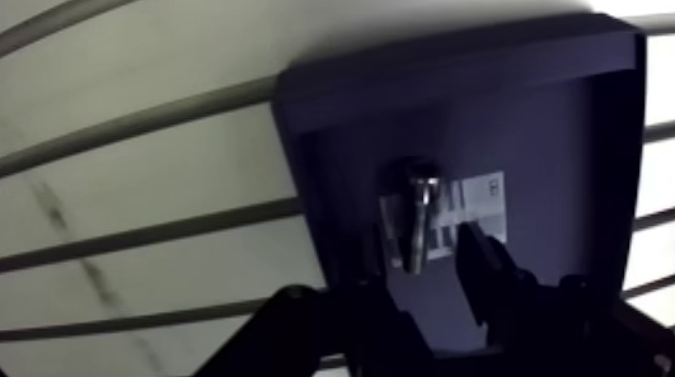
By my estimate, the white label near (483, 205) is 7 inches from the camera.
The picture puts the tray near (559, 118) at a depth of 7 inches.
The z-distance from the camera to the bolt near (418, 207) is 7 inches.
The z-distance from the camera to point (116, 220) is 8 inches.
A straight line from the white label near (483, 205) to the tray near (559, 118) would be 2 inches long.
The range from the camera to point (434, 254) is 8 inches.
